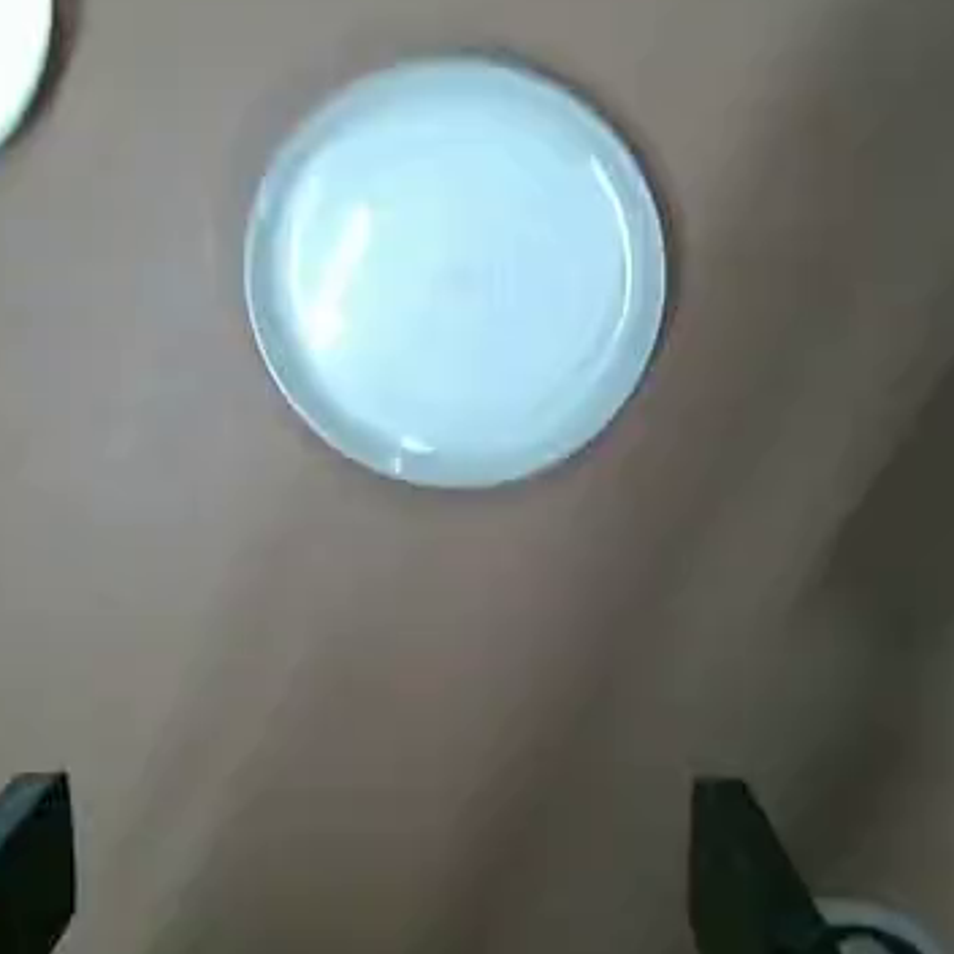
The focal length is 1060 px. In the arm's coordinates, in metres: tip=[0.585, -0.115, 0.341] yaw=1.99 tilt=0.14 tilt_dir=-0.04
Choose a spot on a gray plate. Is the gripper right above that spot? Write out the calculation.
Gray plate: at (451, 266)
Where the gripper would land: (485, 374)
Gap right in the picture ≈ -0.015 m
Gap up in the picture ≈ 0.049 m
Picture right, in the arm's axes = (cos(yaw), sin(yaw)) = (cos(1.99), sin(1.99)) = (-0.407, 0.913)
Picture up, in the arm's axes = (-sin(yaw), cos(yaw)) = (-0.913, -0.407)
Move = gap right × picture right + gap up × picture up = -0.015 × (-0.407, 0.913) + 0.049 × (-0.913, -0.407) = (-0.039, -0.034) m
Target = tip + move = (0.585, -0.115) + (-0.039, -0.034) = (0.546, -0.149) m
Length of the move = √((-0.039)² + (-0.034)²) = 0.052 m
Lined up (within 0.02 m)? 0.052 ≥ 0.02, so no
